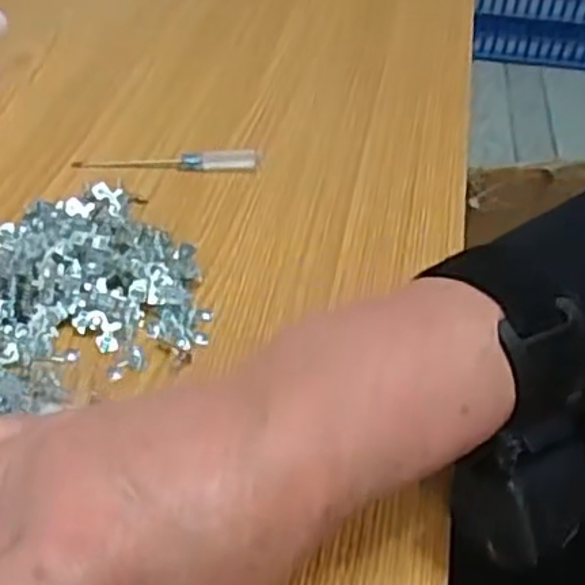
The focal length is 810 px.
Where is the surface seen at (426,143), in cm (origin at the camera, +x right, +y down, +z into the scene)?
(8.9, -10.3, 56.2)

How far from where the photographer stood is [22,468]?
9.28 inches

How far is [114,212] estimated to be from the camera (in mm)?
457

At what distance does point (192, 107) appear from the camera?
589 millimetres

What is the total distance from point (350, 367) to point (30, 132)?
14.35 inches

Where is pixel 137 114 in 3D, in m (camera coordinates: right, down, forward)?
(-0.112, -0.129, 0.568)

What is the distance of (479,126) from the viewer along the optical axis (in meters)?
1.993

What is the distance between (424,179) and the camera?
525 mm

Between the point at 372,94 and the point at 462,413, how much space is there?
1.313ft

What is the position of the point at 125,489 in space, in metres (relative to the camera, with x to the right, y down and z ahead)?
(-0.046, 0.054, 0.222)

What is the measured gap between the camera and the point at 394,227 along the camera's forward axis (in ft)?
1.600

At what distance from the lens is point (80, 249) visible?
1.363 ft

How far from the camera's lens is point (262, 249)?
0.468 meters

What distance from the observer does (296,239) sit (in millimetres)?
479

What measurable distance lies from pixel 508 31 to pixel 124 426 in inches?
86.91

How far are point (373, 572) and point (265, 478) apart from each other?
0.107m
